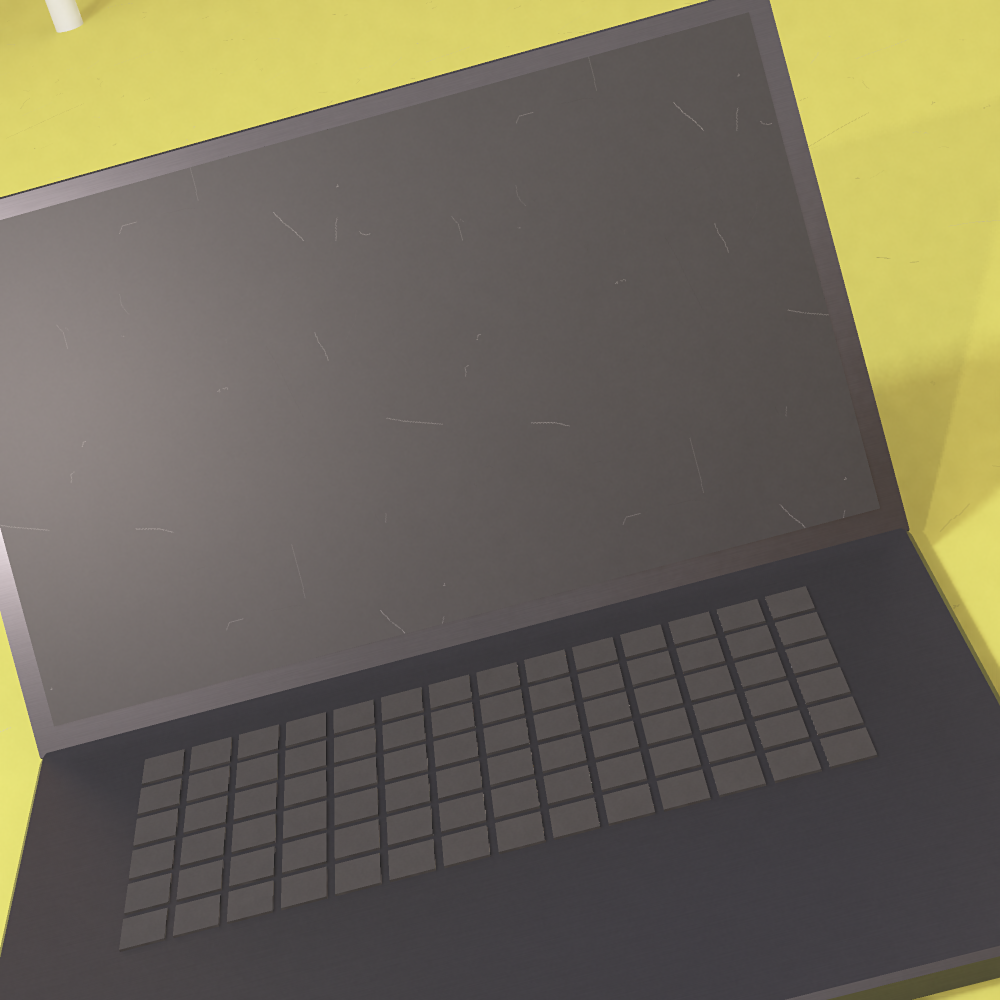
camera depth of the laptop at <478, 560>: 78.4 centimeters
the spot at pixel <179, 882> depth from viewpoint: 69.6 centimeters
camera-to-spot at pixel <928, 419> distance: 87.0 centimeters
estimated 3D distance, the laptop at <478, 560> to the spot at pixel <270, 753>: 11.1 centimeters
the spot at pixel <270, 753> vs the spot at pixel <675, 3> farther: The spot at pixel <675, 3>
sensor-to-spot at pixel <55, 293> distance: 78.9 centimeters
